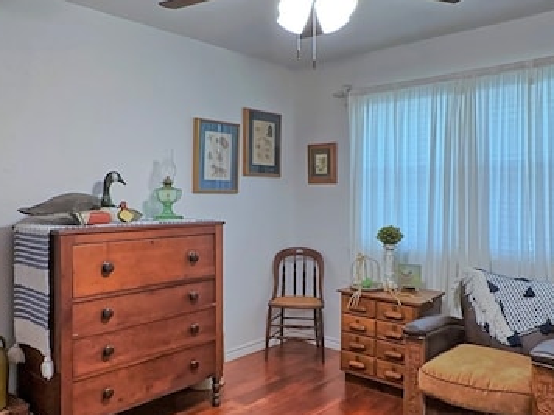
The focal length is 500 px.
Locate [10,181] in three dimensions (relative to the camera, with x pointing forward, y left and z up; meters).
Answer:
(2.69, 1.47, 0.15)

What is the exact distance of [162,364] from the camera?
284cm

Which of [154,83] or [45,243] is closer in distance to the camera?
[45,243]

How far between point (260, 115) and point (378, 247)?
147 cm

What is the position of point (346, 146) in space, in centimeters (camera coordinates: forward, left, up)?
(430, -58, 52)

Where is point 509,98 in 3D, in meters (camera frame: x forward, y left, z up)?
(3.36, -1.52, 0.72)

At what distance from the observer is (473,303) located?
3.19m

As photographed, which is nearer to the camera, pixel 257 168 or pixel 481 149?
pixel 481 149

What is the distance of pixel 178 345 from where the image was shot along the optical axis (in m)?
2.93

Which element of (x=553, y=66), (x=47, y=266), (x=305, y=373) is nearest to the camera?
(x=47, y=266)

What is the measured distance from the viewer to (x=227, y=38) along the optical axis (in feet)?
11.9

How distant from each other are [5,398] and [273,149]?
9.08ft

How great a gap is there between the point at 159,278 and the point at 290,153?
214cm

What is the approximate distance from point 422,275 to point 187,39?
246 cm

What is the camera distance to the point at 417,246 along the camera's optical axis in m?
3.82

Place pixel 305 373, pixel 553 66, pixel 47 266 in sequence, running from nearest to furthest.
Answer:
pixel 47 266 → pixel 553 66 → pixel 305 373

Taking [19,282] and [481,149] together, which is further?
[481,149]

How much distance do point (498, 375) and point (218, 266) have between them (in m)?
1.66

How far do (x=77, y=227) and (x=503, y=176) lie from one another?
106 inches

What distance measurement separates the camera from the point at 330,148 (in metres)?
4.40

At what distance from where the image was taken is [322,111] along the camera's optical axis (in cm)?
446

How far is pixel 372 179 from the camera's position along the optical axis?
13.3ft

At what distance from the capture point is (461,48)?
3.62 meters
